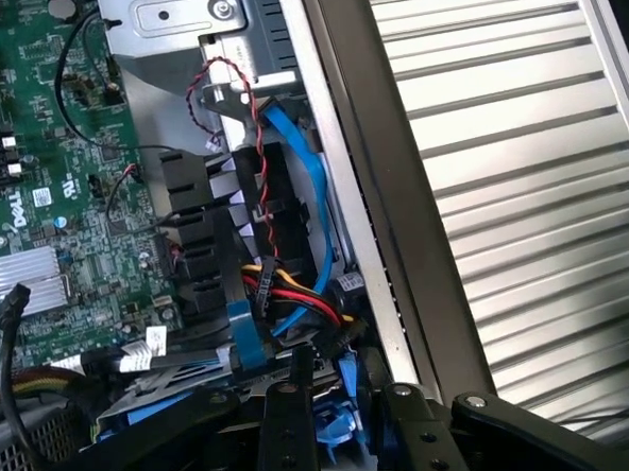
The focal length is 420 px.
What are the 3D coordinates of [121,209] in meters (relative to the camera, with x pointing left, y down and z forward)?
(0.148, -0.020, 0.316)

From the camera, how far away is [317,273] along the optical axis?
0.24 metres

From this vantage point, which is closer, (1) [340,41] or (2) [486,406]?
(2) [486,406]

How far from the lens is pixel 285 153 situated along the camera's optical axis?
259 mm

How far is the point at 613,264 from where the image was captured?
0.42 meters

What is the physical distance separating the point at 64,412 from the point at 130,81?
25.7 centimetres

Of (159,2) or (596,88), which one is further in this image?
(596,88)

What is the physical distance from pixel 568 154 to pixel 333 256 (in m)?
0.34

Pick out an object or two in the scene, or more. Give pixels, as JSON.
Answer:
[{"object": "loose cables", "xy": [293, 288]}]

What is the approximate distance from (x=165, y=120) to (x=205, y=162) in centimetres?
11.6

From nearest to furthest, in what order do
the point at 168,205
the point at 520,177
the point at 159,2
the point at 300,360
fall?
1. the point at 300,360
2. the point at 159,2
3. the point at 168,205
4. the point at 520,177

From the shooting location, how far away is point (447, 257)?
0.19 m

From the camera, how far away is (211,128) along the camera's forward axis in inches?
11.38

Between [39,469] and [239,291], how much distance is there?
0.17 m

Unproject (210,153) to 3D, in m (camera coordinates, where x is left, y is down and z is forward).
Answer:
(0.086, -0.068, 0.345)

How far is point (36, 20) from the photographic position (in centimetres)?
32.8

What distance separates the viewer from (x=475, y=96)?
41.7cm

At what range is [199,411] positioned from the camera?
0.311 feet
